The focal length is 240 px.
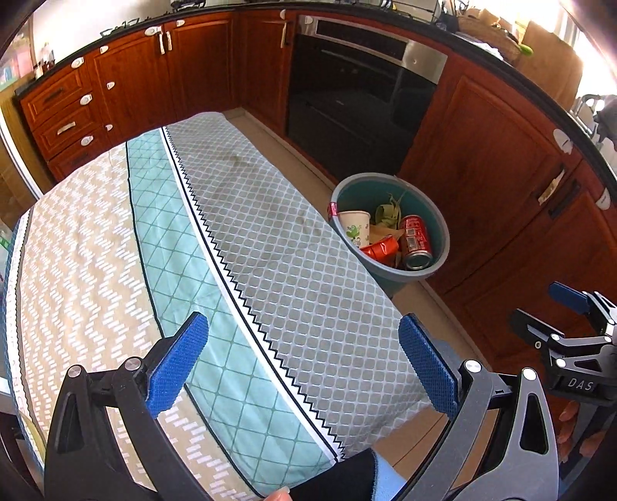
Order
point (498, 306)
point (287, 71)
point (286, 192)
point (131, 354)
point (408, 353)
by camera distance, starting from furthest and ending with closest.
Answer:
point (287, 71) > point (498, 306) > point (286, 192) > point (131, 354) > point (408, 353)

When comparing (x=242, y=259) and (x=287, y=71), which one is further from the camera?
(x=287, y=71)

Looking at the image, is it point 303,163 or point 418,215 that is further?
point 303,163

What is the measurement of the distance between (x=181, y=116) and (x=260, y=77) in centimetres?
50.9

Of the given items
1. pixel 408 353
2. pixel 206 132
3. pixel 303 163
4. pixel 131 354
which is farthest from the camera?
pixel 303 163

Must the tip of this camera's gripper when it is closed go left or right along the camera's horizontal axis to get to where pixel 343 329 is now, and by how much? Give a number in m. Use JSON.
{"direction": "right", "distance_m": 0.042}

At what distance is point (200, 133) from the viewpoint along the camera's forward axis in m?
0.388

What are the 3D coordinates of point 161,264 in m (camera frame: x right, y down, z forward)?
(-0.161, 0.016, 0.239)

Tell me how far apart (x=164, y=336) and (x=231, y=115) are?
4.746ft

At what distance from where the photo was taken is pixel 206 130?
0.393 meters

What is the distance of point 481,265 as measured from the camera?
52.3cm

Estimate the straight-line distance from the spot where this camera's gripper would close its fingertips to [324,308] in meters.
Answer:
0.110

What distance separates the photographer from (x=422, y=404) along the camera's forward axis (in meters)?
0.203

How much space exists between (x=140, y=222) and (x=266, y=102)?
1.055 m

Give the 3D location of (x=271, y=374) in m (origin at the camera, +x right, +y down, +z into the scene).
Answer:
(-0.027, 0.114, 0.195)

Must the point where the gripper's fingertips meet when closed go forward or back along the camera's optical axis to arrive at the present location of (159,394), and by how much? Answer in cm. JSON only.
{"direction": "back", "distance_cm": 7.2}

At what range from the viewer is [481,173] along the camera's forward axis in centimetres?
42.0

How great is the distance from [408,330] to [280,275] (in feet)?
0.544

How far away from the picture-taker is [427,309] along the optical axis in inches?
29.60

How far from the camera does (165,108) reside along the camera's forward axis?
973mm

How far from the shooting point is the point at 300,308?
232mm

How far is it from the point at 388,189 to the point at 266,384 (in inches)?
17.04

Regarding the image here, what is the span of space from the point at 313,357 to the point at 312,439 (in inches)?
3.22

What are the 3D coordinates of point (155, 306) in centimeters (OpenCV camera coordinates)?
(-15.5, 6.0, 21.3)

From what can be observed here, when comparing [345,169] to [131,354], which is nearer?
[131,354]

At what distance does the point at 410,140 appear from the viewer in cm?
54.9

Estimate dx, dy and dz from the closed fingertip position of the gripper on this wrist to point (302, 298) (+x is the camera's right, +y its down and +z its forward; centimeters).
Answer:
(0.1, 1.4, 10.7)
